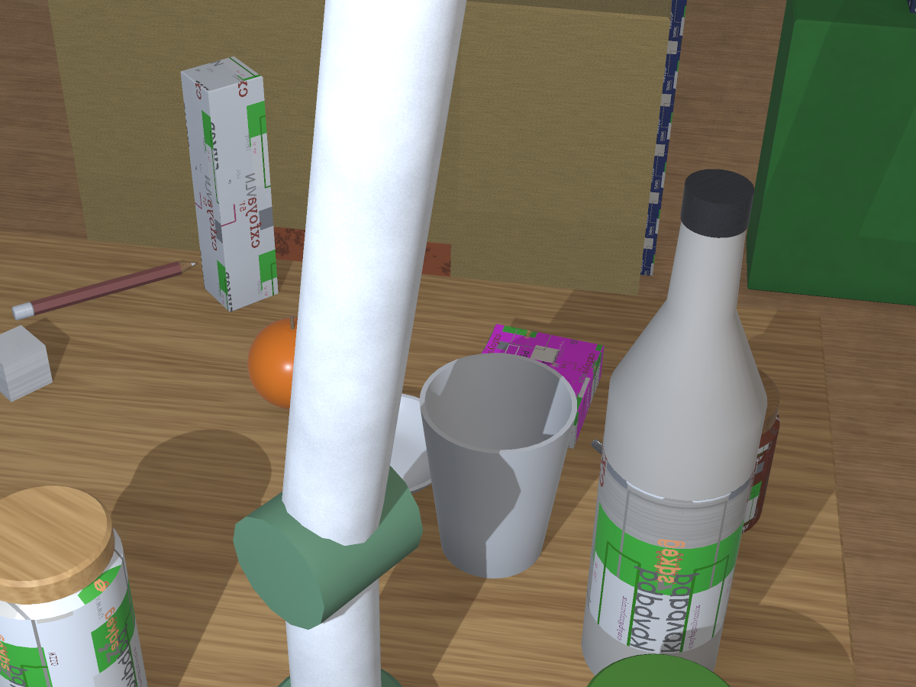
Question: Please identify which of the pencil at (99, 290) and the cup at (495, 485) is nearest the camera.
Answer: the cup

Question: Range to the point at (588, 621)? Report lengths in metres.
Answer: 0.757 meters

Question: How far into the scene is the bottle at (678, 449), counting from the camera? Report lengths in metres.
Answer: 0.644 meters

